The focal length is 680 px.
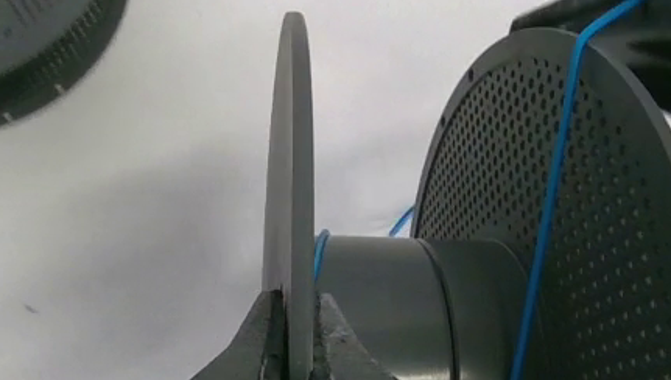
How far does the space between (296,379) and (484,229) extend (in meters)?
0.134

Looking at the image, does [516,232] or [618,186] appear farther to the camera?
[516,232]

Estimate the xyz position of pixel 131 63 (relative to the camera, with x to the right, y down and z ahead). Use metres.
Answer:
(-0.110, -0.068, 0.364)

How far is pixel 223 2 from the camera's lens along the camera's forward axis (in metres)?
0.382

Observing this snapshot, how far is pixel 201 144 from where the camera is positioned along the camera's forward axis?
0.364 m

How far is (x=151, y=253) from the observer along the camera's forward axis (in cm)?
34.7

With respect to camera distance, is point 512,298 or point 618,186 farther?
point 512,298

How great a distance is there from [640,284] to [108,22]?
0.306 metres

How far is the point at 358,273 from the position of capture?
190mm

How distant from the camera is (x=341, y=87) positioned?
0.388 meters

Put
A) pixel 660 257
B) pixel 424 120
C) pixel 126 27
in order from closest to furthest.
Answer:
1. pixel 660 257
2. pixel 126 27
3. pixel 424 120

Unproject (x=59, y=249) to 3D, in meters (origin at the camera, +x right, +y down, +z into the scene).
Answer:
(-0.140, 0.031, 0.337)

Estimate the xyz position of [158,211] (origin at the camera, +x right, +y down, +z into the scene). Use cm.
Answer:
(-9.4, 1.1, 35.2)

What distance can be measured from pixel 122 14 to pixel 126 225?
0.376ft

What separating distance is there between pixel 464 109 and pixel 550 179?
5.6 centimetres

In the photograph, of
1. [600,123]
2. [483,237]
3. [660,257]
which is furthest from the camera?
[483,237]

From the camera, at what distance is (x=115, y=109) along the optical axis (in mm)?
357

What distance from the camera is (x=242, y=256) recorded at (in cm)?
35.7

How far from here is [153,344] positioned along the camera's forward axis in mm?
338

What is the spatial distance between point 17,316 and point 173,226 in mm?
89

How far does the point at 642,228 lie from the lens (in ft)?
0.463

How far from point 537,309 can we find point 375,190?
0.671 feet

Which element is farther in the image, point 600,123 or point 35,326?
point 35,326
